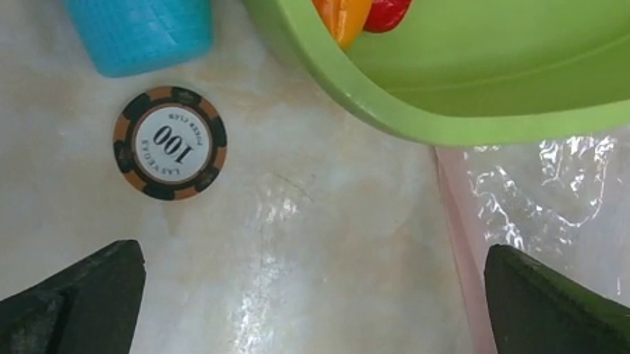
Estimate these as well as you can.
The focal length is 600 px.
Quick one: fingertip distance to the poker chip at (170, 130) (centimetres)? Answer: About 8.7 centimetres
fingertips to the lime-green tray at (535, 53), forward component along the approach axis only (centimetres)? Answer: About 14.3 centimetres
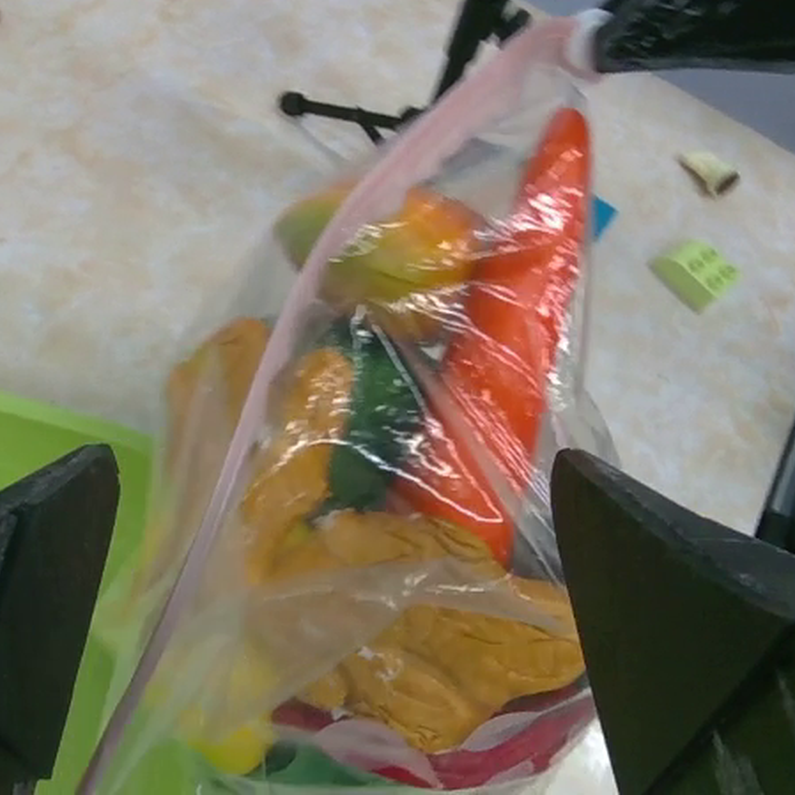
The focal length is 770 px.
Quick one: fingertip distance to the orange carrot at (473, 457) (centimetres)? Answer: About 5.4 centimetres
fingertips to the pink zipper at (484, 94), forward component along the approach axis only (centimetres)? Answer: About 11.3 centimetres
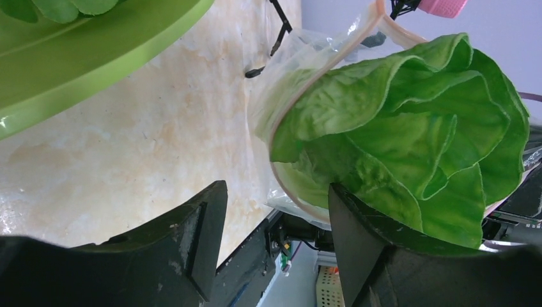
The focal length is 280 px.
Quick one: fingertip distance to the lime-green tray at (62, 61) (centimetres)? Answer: About 11.7 centimetres
